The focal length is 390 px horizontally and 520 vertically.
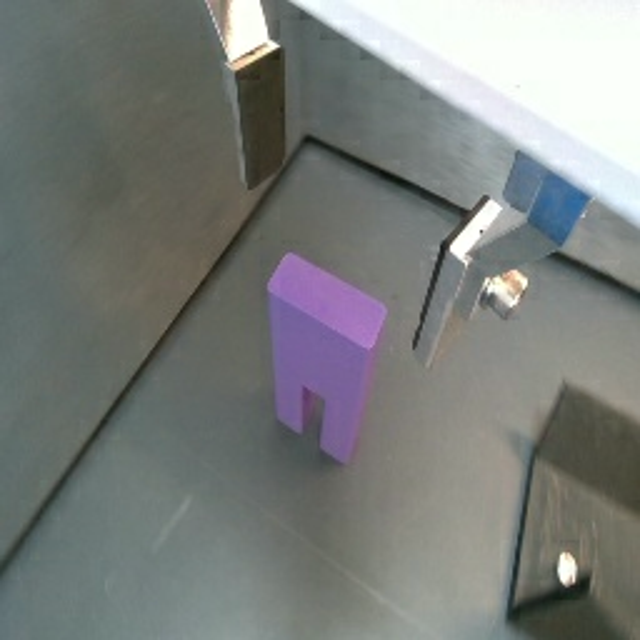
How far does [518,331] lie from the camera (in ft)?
0.978

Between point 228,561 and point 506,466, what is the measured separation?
0.582 feet

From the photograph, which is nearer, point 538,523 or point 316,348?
point 316,348

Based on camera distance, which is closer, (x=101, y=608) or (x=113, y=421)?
(x=101, y=608)

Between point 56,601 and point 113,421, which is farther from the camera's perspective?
point 113,421

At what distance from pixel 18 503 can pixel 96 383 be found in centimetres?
6.2

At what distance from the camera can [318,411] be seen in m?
0.264

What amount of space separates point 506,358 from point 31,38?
347 mm

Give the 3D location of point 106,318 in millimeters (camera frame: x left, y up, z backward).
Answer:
(133, 2, -252)

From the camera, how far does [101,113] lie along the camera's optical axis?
0.255 metres

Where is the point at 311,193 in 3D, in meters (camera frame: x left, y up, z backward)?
(0.001, 0.089, -0.361)

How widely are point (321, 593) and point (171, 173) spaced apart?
0.234 m

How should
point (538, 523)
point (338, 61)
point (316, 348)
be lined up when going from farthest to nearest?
point (338, 61) → point (538, 523) → point (316, 348)

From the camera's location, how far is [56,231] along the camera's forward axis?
0.234m

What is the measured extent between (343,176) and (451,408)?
0.636 ft

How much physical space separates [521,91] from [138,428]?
0.254m

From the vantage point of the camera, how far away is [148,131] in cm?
27.6

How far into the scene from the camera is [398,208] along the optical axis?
0.355 meters

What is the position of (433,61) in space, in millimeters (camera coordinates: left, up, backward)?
(-23, 37, -73)

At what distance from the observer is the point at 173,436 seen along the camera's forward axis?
9.95 inches

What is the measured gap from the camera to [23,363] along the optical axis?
0.723 feet

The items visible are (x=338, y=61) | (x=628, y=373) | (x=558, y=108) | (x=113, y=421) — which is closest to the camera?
(x=558, y=108)

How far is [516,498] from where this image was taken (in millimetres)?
241
